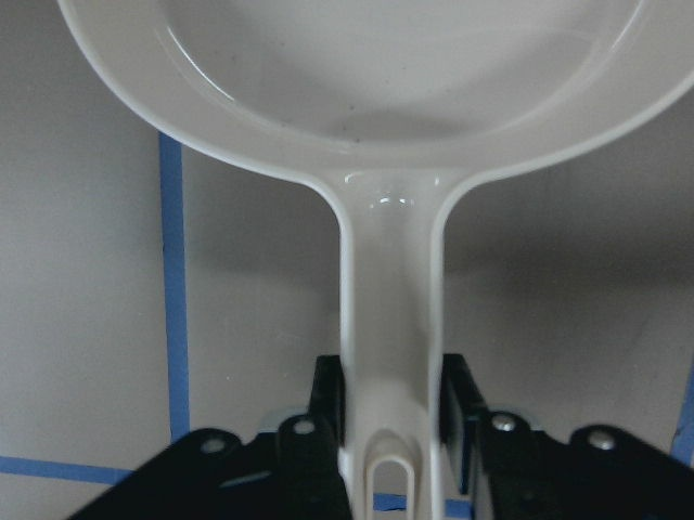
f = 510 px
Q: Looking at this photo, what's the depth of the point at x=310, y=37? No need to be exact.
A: 8 in
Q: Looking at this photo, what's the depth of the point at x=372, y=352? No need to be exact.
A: 6 in
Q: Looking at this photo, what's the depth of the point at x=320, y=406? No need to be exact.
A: 5 in
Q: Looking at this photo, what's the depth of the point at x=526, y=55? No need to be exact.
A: 8 in
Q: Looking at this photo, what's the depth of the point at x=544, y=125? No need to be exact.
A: 7 in
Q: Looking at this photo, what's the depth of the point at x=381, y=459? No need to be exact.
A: 6 in
